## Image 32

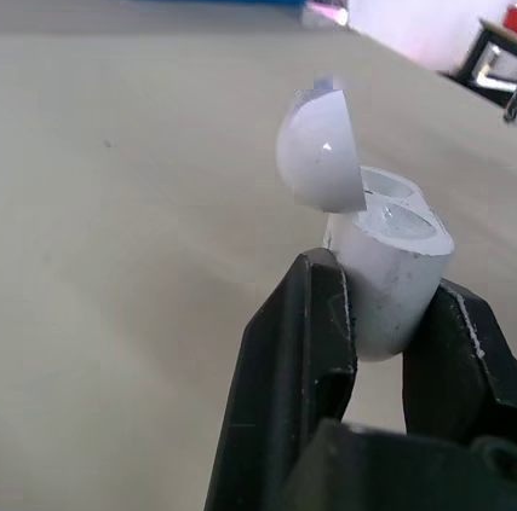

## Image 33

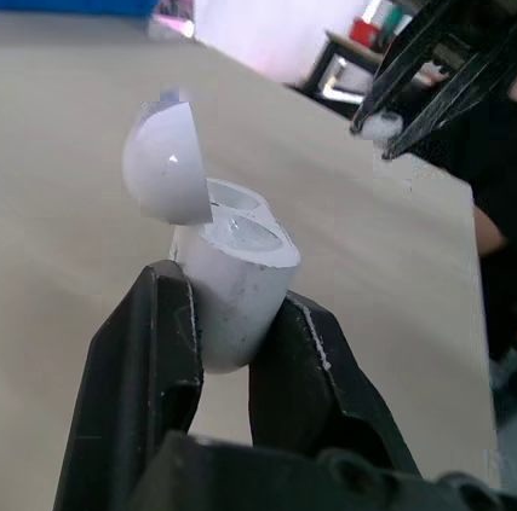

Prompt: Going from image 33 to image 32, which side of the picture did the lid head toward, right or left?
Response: right

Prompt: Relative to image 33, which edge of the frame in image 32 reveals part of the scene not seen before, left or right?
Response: left

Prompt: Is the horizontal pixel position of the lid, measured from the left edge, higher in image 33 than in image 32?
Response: no

